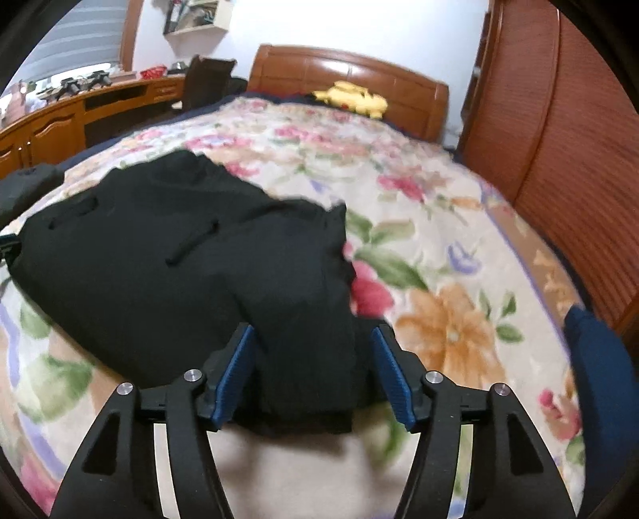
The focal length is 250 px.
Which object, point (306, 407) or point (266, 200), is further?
point (266, 200)

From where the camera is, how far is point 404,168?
2.254ft

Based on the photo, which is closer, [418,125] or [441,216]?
[441,216]

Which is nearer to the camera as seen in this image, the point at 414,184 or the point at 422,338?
the point at 422,338

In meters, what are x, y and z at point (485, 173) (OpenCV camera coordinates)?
(0.874, -0.458, 0.953)

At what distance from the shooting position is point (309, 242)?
0.220 m

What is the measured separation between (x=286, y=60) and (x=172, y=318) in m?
1.986

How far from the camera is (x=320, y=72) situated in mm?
1374

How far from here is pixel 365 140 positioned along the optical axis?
1.007 metres

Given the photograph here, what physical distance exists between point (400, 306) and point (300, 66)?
1883mm

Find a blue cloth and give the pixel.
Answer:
(598,359)

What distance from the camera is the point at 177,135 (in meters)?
0.656

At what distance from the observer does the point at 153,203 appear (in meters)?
0.235

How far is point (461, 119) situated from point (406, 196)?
5.463ft

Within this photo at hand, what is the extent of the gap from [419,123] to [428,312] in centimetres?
172.9

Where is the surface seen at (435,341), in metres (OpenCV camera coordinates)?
(0.123, 0.078, 0.218)

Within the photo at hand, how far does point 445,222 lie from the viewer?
43.9 cm

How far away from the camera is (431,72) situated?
1.253 meters
